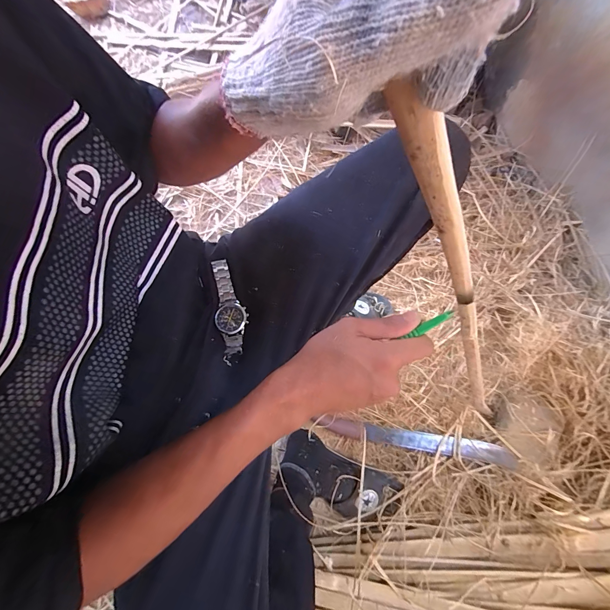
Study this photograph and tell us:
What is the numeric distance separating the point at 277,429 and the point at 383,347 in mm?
110

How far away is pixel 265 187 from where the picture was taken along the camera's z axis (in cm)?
84.8

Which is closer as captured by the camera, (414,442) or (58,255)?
(58,255)

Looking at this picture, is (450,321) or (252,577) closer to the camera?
(252,577)

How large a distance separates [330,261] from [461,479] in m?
0.526

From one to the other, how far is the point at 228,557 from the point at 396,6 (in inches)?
16.92

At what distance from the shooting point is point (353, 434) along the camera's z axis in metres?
0.655

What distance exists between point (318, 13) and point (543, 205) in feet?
3.031

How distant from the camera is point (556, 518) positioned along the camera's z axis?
0.539m

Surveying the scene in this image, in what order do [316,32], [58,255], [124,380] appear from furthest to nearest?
[124,380] → [58,255] → [316,32]

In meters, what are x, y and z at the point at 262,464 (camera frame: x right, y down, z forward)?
(-0.049, 0.186, 0.368)

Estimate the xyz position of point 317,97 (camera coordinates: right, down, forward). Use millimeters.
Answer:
(5, -83, 127)

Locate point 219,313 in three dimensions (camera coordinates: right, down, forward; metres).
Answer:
(-0.104, 0.010, 0.386)

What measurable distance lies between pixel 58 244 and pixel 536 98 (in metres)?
1.063

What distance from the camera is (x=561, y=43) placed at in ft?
2.332

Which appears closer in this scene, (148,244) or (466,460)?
(148,244)

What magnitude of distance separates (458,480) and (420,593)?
19.3cm

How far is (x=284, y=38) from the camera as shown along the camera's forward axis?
0.126 m

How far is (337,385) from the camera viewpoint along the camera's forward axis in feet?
0.843

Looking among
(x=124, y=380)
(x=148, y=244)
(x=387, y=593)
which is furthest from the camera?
(x=387, y=593)

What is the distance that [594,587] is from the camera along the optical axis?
495mm

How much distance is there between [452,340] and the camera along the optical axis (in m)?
0.721

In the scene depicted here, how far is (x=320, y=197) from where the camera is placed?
1.222ft
